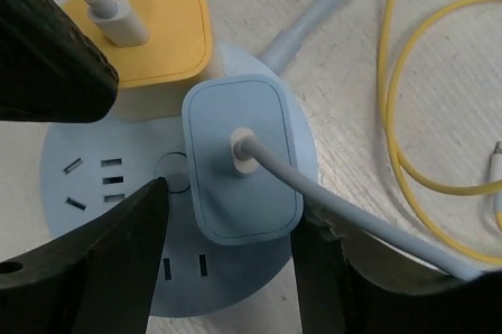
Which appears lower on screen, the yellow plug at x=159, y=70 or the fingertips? the fingertips
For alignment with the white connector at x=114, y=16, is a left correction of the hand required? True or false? true
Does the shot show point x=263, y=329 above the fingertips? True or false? false
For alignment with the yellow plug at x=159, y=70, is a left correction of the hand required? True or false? true
